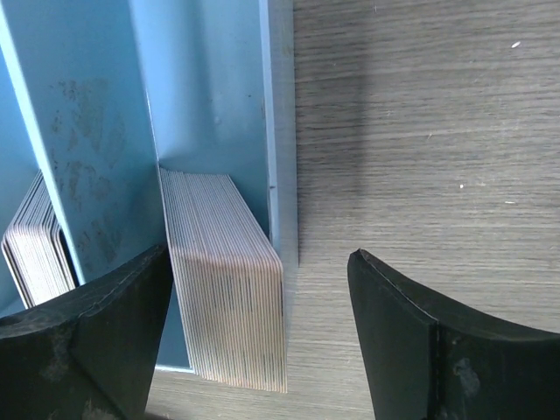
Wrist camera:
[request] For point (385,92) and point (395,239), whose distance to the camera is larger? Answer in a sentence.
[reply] Checking point (385,92) against point (395,239), the farther from the camera turns out to be point (395,239).
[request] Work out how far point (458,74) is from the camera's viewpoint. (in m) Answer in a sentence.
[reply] The range from the camera to point (458,74) is 0.151 m.
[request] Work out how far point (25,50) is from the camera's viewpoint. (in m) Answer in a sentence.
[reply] Point (25,50) sits 0.101 m from the camera.
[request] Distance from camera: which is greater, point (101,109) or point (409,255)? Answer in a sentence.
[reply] Between point (101,109) and point (409,255), the one lying at greater depth is point (409,255).
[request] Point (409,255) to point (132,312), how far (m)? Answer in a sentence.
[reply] The estimated distance from point (132,312) to point (409,255) is 0.135 m.
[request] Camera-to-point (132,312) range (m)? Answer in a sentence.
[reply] Point (132,312) has a depth from the camera of 0.102 m.
